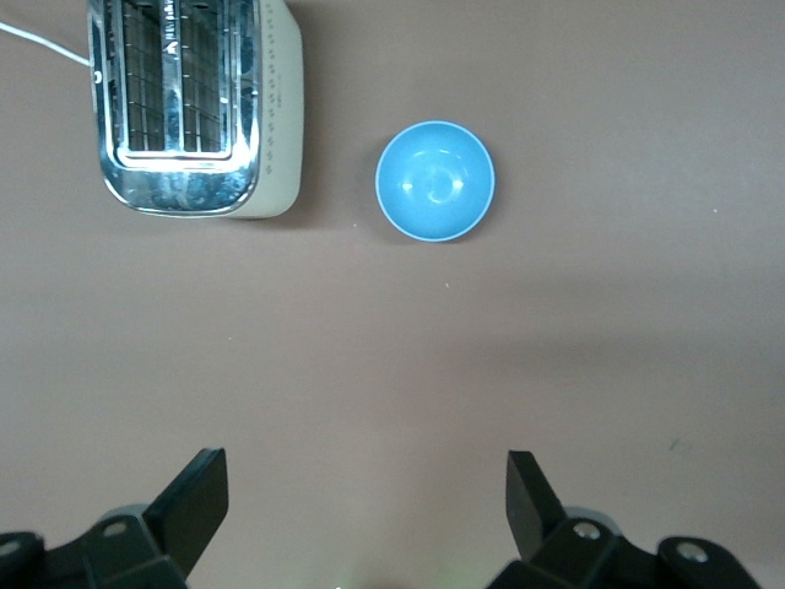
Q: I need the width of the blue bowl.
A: 14.0 centimeters
